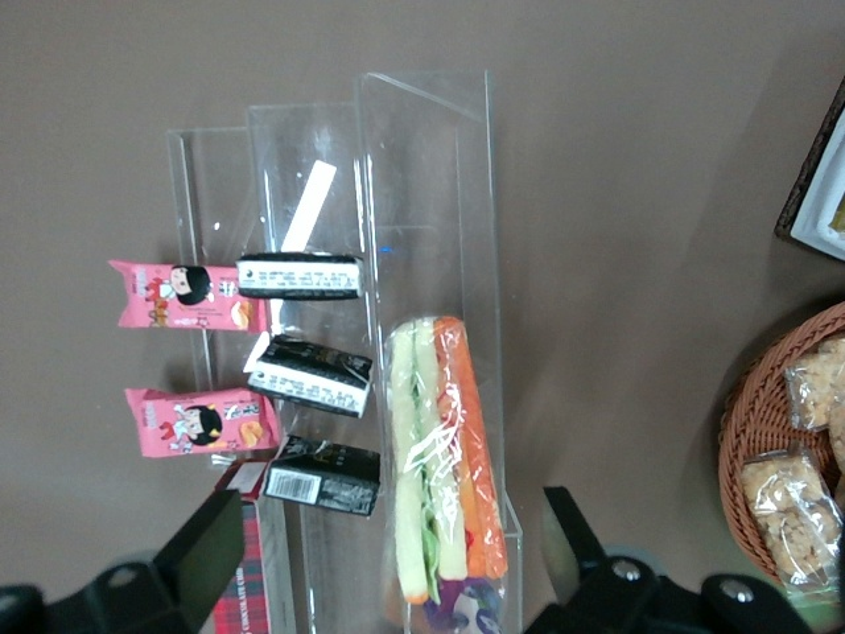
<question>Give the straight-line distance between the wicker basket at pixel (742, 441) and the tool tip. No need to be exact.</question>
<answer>15 inches</answer>
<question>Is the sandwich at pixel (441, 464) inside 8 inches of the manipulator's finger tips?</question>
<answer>yes</answer>
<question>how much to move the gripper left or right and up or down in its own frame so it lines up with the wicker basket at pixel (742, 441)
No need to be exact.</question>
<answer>right by 11 inches; down by 3 inches</answer>
